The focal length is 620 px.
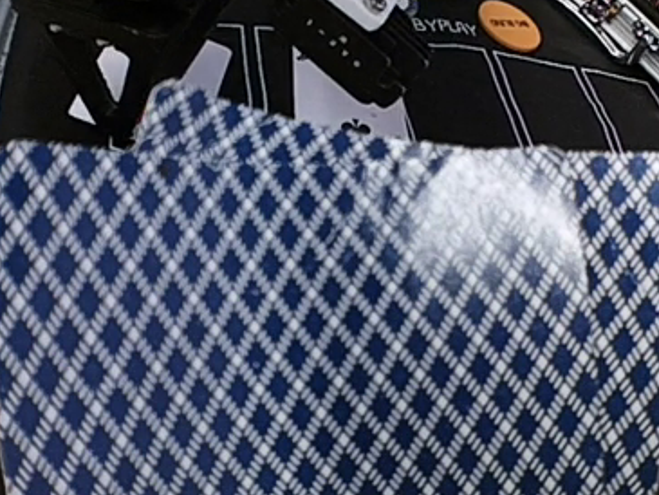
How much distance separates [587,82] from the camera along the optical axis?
39.2 cm

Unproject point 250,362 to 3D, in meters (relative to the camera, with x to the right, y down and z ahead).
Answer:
(-0.007, 0.010, 0.053)

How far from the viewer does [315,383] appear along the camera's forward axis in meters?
0.054

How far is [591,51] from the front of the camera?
41.4cm

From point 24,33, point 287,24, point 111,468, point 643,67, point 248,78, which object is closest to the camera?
point 111,468

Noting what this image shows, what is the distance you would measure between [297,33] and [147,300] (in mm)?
161

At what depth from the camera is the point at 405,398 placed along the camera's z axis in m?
0.055

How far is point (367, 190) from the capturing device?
2.23 inches

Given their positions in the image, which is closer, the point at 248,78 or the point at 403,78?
the point at 403,78

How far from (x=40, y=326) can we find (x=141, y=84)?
179 millimetres

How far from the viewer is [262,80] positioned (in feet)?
1.015

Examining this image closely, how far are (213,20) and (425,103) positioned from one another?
0.140m

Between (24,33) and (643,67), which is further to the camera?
(643,67)

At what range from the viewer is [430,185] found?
58 millimetres

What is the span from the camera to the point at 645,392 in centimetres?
5.6

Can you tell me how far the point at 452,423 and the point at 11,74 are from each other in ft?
0.864

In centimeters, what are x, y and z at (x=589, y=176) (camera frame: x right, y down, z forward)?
(2.7, -0.8, 6.0)

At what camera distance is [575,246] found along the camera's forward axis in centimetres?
5.9

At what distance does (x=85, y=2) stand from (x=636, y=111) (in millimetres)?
369

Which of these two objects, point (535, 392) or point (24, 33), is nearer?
point (535, 392)

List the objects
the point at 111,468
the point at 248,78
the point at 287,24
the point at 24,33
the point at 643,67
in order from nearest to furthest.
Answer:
the point at 111,468 → the point at 287,24 → the point at 24,33 → the point at 248,78 → the point at 643,67

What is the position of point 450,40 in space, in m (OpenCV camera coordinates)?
(0.076, -0.131, 0.369)

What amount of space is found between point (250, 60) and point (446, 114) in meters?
0.112
